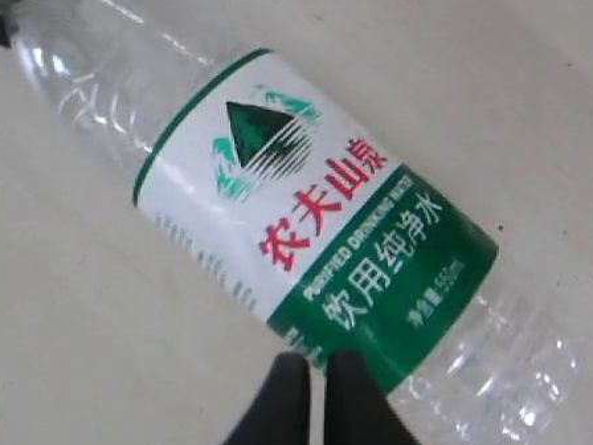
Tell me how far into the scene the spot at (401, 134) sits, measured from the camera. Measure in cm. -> Approximately 24.0 cm.
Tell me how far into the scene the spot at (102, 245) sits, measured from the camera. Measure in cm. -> Approximately 26.0 cm.
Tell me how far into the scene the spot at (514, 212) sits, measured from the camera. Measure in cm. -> Approximately 23.0 cm.
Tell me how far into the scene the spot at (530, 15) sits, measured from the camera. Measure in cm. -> Approximately 23.3 cm.
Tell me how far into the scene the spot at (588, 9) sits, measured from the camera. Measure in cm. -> Approximately 22.9 cm.
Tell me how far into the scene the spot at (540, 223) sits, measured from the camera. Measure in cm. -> Approximately 22.8 cm.
